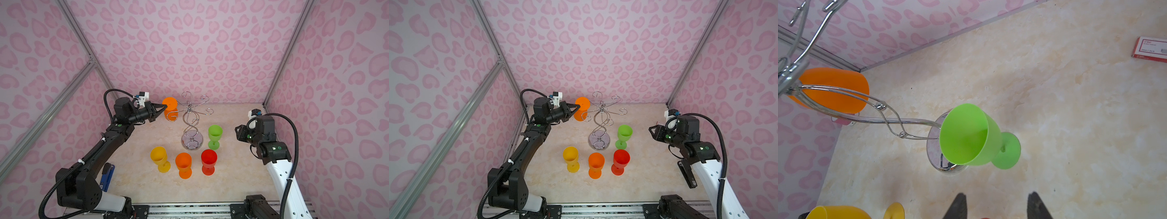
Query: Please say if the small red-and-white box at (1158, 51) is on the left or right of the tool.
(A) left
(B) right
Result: (B) right
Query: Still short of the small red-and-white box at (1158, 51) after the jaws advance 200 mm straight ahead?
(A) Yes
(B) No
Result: (A) Yes
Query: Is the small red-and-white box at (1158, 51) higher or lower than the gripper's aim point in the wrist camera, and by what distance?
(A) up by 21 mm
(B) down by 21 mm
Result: (A) up by 21 mm
